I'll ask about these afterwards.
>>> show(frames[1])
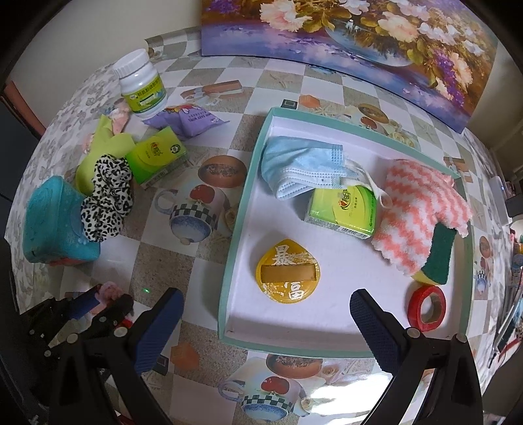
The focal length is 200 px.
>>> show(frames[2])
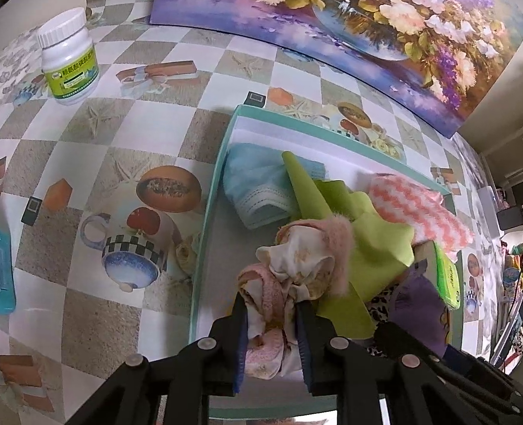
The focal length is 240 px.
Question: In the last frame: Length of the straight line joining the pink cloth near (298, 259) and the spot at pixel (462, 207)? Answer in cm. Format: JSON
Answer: {"estimate_cm": 39}

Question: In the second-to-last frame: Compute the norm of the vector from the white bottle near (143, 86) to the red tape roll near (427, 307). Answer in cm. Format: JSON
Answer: {"estimate_cm": 44}

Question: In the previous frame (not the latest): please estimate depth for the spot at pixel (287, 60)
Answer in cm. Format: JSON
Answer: {"estimate_cm": 27}

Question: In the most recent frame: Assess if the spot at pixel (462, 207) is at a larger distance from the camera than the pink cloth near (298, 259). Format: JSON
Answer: {"estimate": true}

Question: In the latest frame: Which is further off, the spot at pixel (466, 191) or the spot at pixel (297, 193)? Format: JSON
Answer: {"estimate": "spot at pixel (466, 191)"}

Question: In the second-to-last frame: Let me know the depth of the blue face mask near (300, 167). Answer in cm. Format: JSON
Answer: {"estimate_cm": 16}

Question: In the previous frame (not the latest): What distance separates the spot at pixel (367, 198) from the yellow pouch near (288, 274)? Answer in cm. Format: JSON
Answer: {"estimate_cm": 10}

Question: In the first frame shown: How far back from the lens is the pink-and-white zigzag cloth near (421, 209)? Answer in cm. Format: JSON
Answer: {"estimate_cm": 14}

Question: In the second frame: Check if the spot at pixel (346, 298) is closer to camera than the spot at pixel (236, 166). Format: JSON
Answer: {"estimate": true}

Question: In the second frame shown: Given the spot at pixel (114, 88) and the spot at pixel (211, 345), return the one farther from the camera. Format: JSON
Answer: {"estimate": "spot at pixel (114, 88)"}

